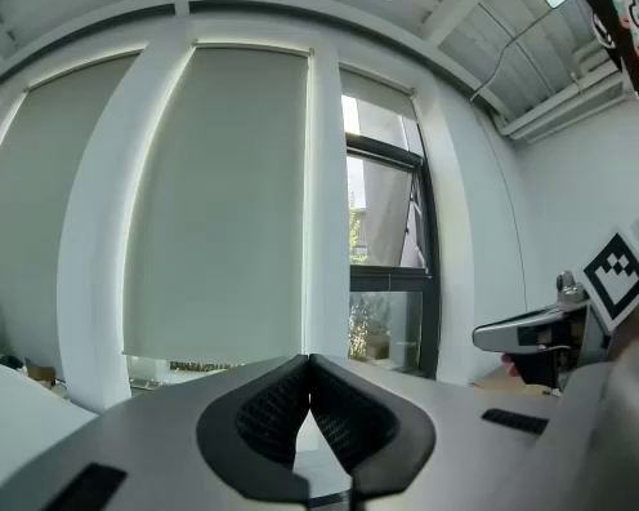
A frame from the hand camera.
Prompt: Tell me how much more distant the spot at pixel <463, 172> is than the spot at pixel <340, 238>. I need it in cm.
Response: 32.7 centimeters

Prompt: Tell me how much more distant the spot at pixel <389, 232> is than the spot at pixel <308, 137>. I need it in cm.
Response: 33.5 centimeters

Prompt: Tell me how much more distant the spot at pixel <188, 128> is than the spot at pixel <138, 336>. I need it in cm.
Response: 15.1 centimeters

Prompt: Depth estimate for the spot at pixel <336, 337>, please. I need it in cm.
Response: 66.3 centimeters

